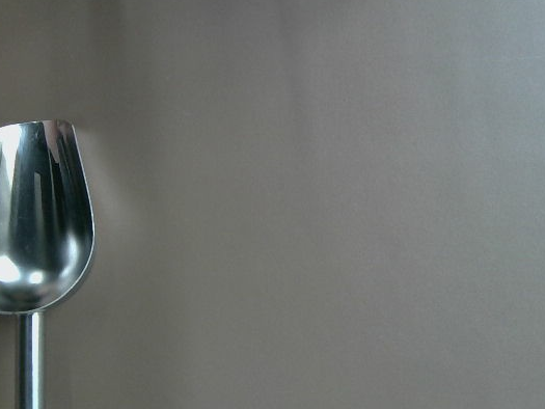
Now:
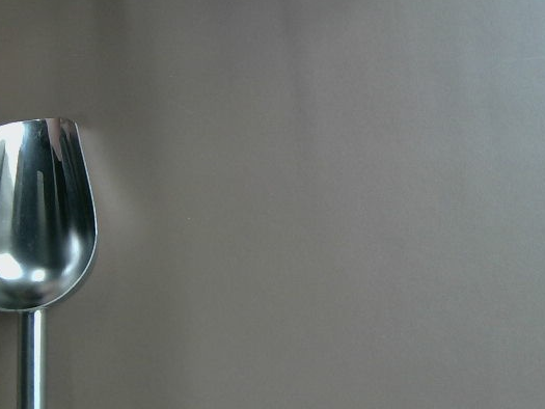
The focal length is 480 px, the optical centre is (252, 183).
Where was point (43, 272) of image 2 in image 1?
[40, 274]
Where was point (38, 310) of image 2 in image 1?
[36, 313]
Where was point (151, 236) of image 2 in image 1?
[148, 237]
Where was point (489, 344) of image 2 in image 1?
[486, 343]
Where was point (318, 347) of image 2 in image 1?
[316, 347]
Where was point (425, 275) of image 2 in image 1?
[422, 275]
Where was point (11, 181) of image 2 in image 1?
[9, 183]
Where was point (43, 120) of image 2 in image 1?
[40, 123]
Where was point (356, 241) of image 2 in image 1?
[354, 241]
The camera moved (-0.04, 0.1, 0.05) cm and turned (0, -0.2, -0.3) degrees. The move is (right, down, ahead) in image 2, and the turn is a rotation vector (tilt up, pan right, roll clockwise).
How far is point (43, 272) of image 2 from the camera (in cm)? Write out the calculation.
Same point in image 1: (40, 274)
Lens distortion: small
With the camera's turn undone = (40, 274) rotated by (0, 0.2, 0.3) degrees = (42, 273)
Shift in x = 42 - 43 = -1 px, too small to triangulate
Depth: about 35.4 cm
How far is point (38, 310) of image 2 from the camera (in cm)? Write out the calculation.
Same point in image 1: (36, 313)
Lens distortion: small
With the camera's turn undone = (36, 313) rotated by (0, 0.2, 0.3) degrees = (37, 312)
Shift in y = 312 - 310 = 2 px, too small to triangulate
Depth: about 32.8 cm
